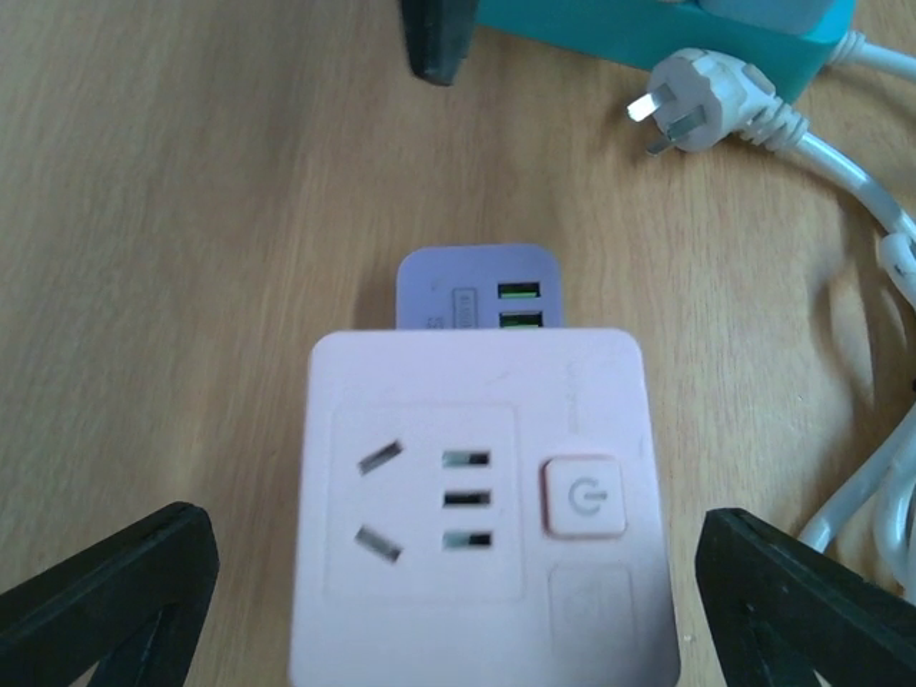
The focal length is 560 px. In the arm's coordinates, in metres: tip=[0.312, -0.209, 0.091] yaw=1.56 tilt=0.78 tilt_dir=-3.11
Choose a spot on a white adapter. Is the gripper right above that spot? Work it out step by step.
White adapter: at (481, 523)
Going straight down, the gripper lands at: (457, 537)
Gap right in the picture ≈ 0.004 m
Gap up in the picture ≈ 0.003 m
Picture right, in the arm's axes = (cos(yaw), sin(yaw)) = (cos(1.56), sin(1.56)) = (0.011, 1.000)
Picture up, in the arm's axes = (-sin(yaw), cos(yaw)) = (-1.000, 0.011)
Move = gap right × picture right + gap up × picture up = 0.004 × (0.011, 1.000) + 0.003 × (-1.000, 0.011) = (-0.003, 0.004) m
Goal = tip + move = (0.312, -0.209) + (-0.003, 0.004) = (0.309, -0.205) m
Distance to move = √((-0.003)² + 0.004²) = 0.005 m
Lined up (within 0.02 m)? 0.005 < 0.02, so yes
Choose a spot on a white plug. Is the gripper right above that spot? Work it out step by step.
White plug: at (707, 96)
Going straight down, the gripper lands at: (457, 537)
Gap right in the picture ≈ 0.079 m
Gap up in the picture ≈ 0.140 m
Picture right, in the arm's axes = (cos(yaw), sin(yaw)) = (cos(1.56), sin(1.56)) = (0.011, 1.000)
Picture up, in the arm's axes = (-sin(yaw), cos(yaw)) = (-1.000, 0.011)
Move = gap right × picture right + gap up × picture up = 0.079 × (0.011, 1.000) + 0.140 × (-1.000, 0.011) = (-0.139, 0.081) m
Goal = tip + move = (0.312, -0.209) + (-0.139, 0.081) = (0.173, -0.128) m
Distance to move = √((-0.139)² + 0.081²) = 0.161 m
Lined up (within 0.02 m)? 0.161 ≥ 0.02, so no
